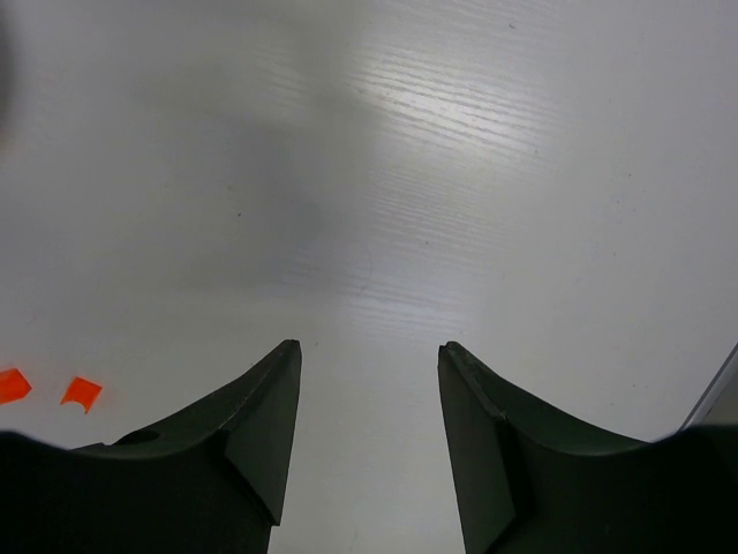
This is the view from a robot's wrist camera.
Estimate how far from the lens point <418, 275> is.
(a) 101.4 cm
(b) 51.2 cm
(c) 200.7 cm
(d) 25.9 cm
(d) 25.9 cm
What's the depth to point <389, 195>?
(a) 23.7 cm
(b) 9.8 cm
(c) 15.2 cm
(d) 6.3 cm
(a) 23.7 cm
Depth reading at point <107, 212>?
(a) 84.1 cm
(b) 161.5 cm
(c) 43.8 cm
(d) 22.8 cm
(d) 22.8 cm
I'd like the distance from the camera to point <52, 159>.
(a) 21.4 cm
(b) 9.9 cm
(a) 21.4 cm
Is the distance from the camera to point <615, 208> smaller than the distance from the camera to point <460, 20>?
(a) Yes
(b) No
(b) No
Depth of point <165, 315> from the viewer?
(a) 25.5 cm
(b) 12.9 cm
(a) 25.5 cm
